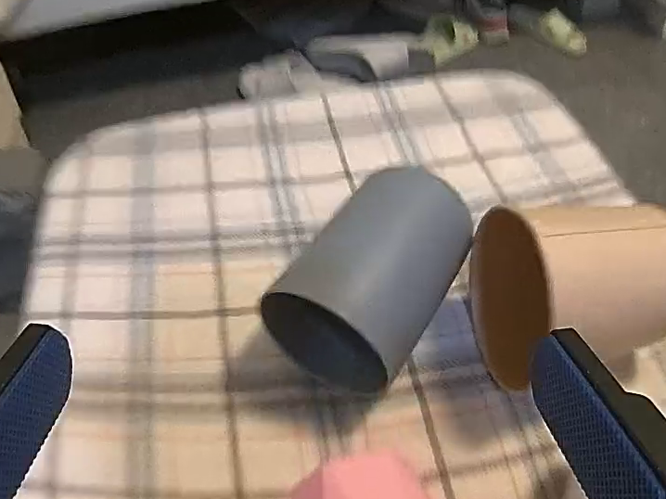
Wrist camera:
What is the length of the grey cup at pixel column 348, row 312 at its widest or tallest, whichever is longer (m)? About 0.114 metres.
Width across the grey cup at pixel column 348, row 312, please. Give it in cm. About 6.5 centimetres.
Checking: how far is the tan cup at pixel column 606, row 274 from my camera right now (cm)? About 21.4 centimetres.
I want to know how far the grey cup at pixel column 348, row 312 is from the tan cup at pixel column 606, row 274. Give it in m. About 0.111 metres.
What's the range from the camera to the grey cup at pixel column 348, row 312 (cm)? About 22.4 centimetres.
